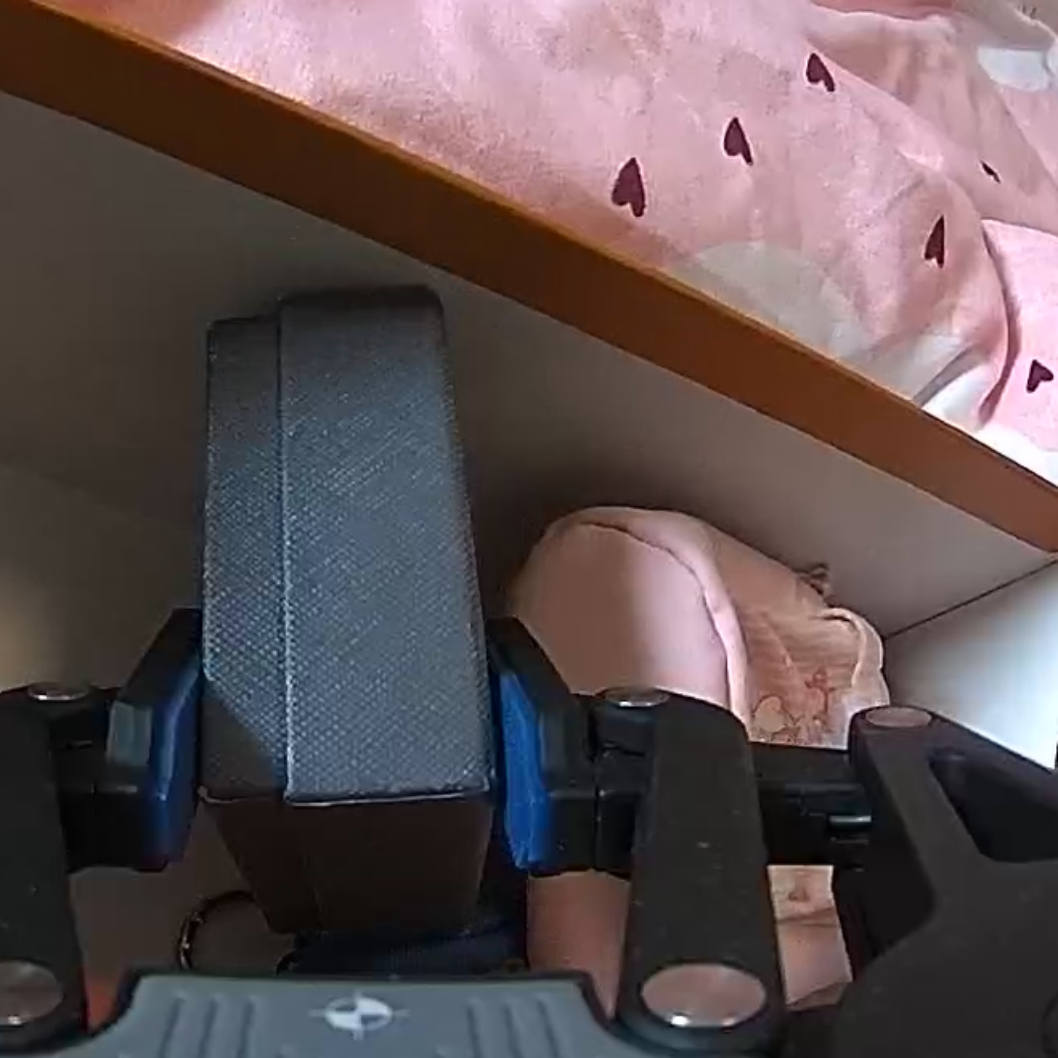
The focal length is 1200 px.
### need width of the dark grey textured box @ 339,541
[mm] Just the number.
32

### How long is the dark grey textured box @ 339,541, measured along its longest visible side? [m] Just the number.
0.090

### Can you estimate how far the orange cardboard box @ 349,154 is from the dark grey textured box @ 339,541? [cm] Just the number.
4.8

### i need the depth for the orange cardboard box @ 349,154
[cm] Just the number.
15.0

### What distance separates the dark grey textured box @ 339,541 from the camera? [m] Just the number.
0.140

